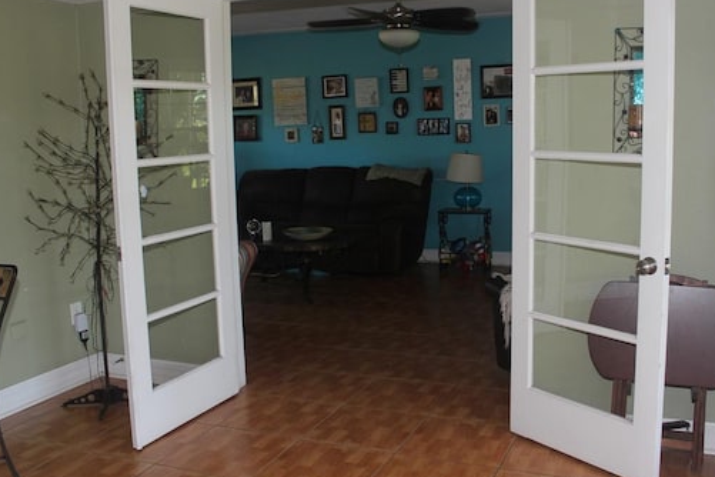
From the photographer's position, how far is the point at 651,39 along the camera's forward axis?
2.90 m

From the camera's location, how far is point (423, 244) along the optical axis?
795 centimetres

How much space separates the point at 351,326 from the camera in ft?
18.9

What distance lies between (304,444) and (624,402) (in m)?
1.47

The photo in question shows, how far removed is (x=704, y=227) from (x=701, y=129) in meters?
0.43

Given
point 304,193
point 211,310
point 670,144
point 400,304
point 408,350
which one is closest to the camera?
point 670,144

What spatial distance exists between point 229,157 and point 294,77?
4587 millimetres

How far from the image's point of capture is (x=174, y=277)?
3905 mm

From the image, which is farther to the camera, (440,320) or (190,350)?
(440,320)

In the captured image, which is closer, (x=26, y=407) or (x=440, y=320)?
(x=26, y=407)

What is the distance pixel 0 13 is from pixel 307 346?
2.72 m

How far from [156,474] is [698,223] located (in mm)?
2606

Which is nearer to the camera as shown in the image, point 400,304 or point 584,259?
point 584,259

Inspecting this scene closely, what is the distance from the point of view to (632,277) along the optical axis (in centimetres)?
324

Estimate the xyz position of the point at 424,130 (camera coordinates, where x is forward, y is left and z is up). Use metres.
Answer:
(8.07, -0.71, 1.13)

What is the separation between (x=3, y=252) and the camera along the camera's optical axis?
13.9ft

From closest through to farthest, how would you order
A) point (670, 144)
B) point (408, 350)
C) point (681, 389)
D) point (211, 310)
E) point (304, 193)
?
point (670, 144), point (681, 389), point (211, 310), point (408, 350), point (304, 193)

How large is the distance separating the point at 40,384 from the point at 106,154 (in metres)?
1.36

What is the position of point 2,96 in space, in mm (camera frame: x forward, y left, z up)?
(4190, 1890, 758)

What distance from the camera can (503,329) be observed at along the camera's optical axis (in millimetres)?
4242

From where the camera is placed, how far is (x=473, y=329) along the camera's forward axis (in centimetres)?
553

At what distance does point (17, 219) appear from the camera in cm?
431

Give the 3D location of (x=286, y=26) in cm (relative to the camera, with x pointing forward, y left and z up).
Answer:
(807, 75, 222)
